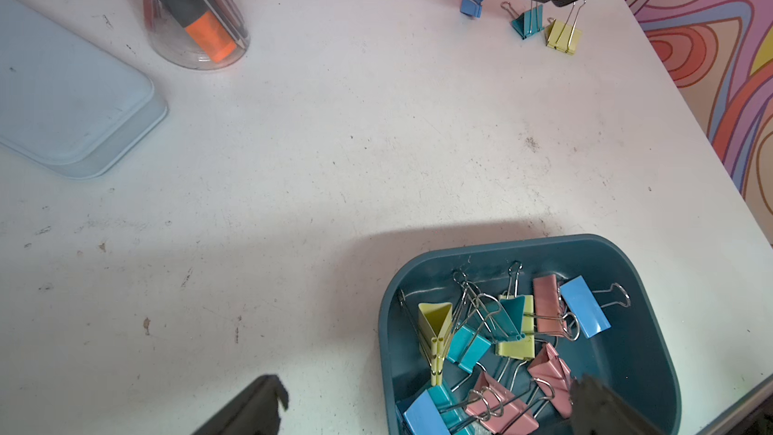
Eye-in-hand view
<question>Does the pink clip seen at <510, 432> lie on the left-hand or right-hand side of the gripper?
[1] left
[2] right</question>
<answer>2</answer>
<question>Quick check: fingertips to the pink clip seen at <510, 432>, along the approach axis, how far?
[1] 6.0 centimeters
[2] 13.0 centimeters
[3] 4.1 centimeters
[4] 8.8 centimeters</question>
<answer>4</answer>
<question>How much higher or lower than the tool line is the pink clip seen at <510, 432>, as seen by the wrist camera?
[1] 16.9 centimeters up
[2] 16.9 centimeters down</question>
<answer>2</answer>
